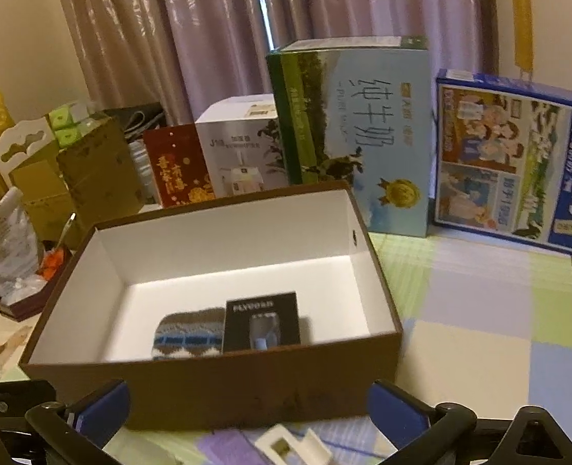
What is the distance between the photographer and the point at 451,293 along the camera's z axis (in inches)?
17.35

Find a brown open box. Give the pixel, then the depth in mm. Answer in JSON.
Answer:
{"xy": [210, 393], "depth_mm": 291}

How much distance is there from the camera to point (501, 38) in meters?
0.981

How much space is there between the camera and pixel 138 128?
1.425 meters

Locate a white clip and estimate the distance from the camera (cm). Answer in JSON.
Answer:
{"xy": [297, 449], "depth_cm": 28.5}

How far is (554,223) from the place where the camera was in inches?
17.90

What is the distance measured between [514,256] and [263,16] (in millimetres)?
1198

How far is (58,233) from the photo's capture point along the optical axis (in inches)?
45.18

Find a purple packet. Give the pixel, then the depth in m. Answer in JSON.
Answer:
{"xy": [238, 460], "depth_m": 0.286}

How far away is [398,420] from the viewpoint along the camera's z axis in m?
0.103

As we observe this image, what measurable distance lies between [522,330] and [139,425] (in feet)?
1.430

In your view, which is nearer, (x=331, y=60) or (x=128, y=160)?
(x=331, y=60)

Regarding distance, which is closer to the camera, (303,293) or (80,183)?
(303,293)

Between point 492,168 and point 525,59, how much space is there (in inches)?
19.53

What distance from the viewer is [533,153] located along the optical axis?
42.5 centimetres

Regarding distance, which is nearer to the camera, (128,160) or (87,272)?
(87,272)

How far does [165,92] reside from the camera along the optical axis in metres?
1.531

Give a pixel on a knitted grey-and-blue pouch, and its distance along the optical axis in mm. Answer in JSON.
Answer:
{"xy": [189, 337], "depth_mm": 399}

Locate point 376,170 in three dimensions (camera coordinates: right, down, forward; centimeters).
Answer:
(12.1, -8.5, 50.3)

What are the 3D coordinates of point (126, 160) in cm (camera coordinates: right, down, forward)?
(-60.4, -29.4, 137.9)

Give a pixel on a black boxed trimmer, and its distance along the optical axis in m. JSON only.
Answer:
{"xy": [261, 321], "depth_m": 0.384}

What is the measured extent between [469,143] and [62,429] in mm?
524
